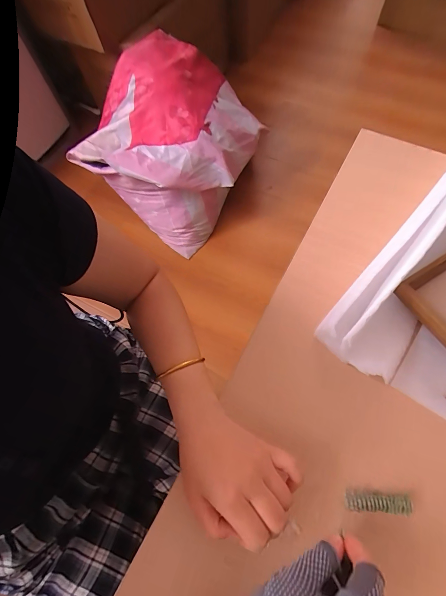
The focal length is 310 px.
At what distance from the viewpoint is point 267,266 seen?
1.242m

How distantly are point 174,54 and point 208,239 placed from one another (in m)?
0.652

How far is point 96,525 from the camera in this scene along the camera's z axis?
1.554 feet

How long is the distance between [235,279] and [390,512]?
38.23 inches

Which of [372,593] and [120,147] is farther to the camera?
[120,147]

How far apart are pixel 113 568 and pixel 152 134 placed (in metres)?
1.106

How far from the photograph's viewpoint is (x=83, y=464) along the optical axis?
1.378 ft

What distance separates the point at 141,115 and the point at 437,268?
1.034 meters

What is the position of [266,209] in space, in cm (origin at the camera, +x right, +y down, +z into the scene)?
(19.2, -38.7, 137.0)

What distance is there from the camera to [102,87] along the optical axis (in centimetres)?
134.5

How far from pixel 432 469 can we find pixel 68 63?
203.8 cm

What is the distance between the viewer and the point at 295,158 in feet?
4.728

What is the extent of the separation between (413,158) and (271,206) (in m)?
0.930

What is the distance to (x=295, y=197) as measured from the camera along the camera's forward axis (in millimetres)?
1388

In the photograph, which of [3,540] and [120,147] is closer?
[3,540]

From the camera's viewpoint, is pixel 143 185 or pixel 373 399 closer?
pixel 373 399

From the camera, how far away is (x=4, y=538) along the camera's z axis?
0.384 meters

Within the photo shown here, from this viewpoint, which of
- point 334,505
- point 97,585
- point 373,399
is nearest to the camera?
point 334,505

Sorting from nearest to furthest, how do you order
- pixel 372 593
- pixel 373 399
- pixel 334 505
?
pixel 372 593
pixel 334 505
pixel 373 399

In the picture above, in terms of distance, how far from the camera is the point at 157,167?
41.84 inches

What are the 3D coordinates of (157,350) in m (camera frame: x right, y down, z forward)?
(-0.079, 0.063, 0.377)

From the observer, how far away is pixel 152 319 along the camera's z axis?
1.260 ft

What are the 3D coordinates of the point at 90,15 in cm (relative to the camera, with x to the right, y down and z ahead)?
(-46.2, -98.7, 108.9)
